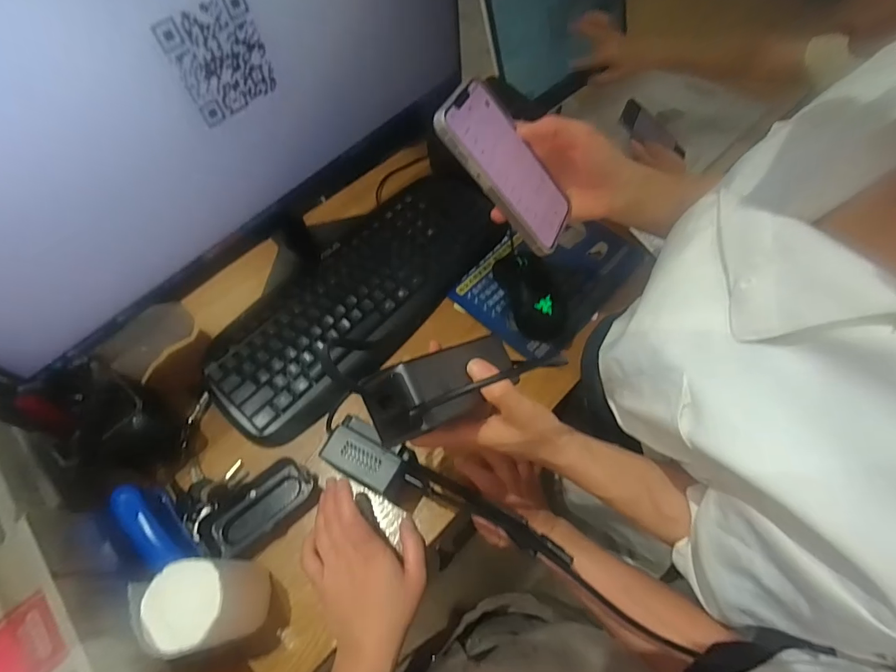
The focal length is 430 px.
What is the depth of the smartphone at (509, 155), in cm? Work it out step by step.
Edges: (449, 95), (560, 234)
Real span parallel to the image plane ≈ 14.9 cm
Apparent span = √((560 − 449)² + (234 − 95)²) = 178 px
Distance from the camera = focal length × real span / apparent span = 430 × 14.9 / 178 = 36.0 cm
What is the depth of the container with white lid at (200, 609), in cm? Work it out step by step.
Edges: (133, 622), (272, 586)
Real span parallel to the image plane ≈ 12.0 cm
Apparent span = √((272 − 133)² + (622 − 586)²) = 144 px
Distance from the camera = focal length × real span / apparent span = 430 × 12.0 / 144 = 35.8 cm
